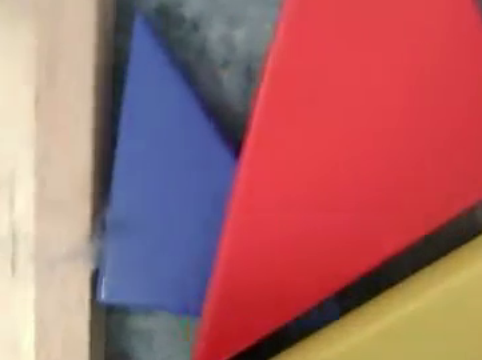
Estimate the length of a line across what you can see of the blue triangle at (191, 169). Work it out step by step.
True span ≈ 2.1 cm
Edge pixels: (115, 159), (233, 175)
Span in pixels = √((233 - 115)² + (175 - 159)²) = 119 px
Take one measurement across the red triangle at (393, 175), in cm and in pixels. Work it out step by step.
True span ≈ 4.3 cm
Edge pixels: (247, 135), (480, 199)
Span in pixels = √((480 - 247)² + (199 - 135)²) = 242 px
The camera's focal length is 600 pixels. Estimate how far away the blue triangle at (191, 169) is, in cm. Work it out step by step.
Distance from the camera = focal length × true span / span in pixels = 600 × 2.1 / 119 = 10.6 cm
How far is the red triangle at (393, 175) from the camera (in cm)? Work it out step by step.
Distance from the camera = focal length × true span / span in pixels = 600 × 4.3 / 242 = 10.7 cm
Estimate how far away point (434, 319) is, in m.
0.108
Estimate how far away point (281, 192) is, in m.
0.104
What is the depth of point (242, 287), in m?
0.108
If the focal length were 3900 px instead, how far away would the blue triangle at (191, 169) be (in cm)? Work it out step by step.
Distance from the camera = focal length × true span / span in pixels = 3900 × 2.1 / 119 = 68.8 cm
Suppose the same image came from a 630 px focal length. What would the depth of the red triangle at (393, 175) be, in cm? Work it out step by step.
Distance from the camera = focal length × true span / span in pixels = 630 × 4.3 / 242 = 11.2 cm
